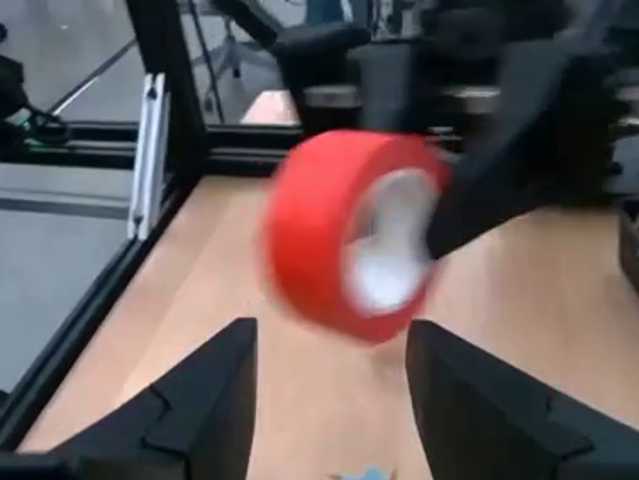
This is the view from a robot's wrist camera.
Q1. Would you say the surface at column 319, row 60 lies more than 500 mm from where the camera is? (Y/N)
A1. N

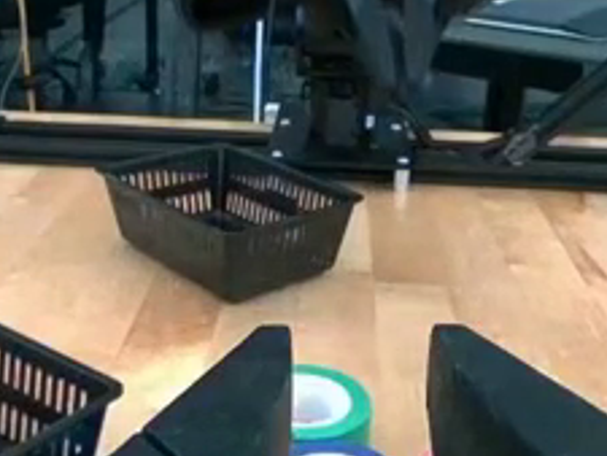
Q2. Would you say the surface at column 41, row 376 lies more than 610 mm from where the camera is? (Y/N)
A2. N

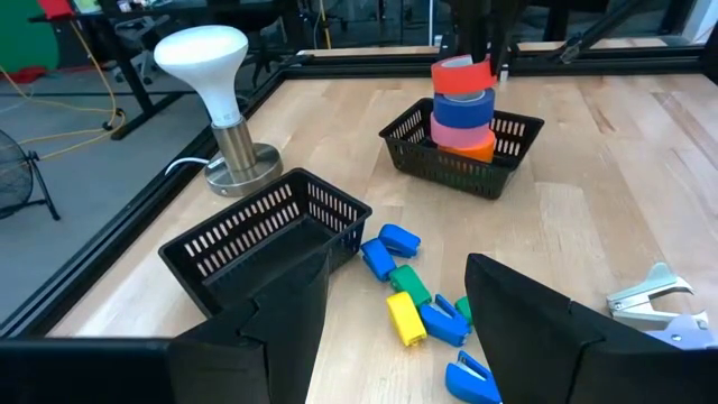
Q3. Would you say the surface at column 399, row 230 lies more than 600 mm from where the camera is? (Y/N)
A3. N

